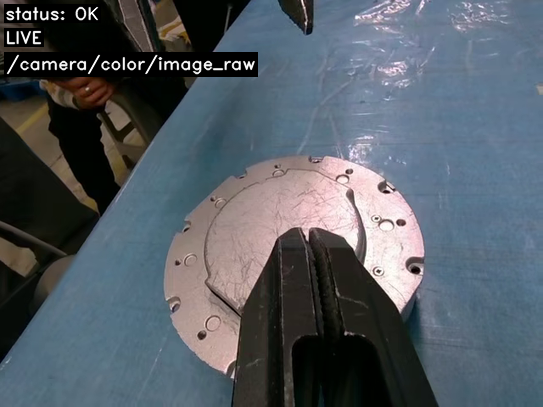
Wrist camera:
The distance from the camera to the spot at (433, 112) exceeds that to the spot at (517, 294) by 0.080 metres.
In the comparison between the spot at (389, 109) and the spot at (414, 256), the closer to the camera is the spot at (414, 256).
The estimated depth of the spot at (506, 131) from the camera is 0.192 metres.
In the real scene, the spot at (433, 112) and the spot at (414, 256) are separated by 0.144 metres, point to point.
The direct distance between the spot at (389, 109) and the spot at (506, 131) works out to 0.070 metres.
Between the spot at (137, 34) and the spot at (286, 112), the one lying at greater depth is the spot at (286, 112).
